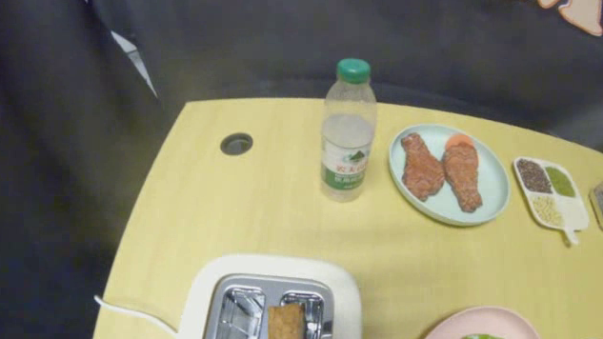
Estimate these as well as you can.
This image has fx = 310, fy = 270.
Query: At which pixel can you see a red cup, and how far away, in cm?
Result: I can't find the red cup in this picture.
Query: what is distance of the seasoning dish to the camera
Round it. Reply in plain English.
Result: The camera's distance to the seasoning dish comes out to 45 centimeters.
Query: From this vantage point, how far off is the wooden table located at column 264, row 195? Round it. Reply in plain English.
Result: The camera sees the wooden table located at column 264, row 195 at a depth of 47 centimeters.
Query: Find the white toaster. Give the pixel, then the depth in cm.
Result: column 266, row 271, 21 centimeters
Query: Straight-line distance, the green plate located at column 492, row 202 to point column 121, row 259? Round it. Reply in plain English.
Result: A string stretched from the green plate located at column 492, row 202 to point column 121, row 259 would measure 59 centimeters.
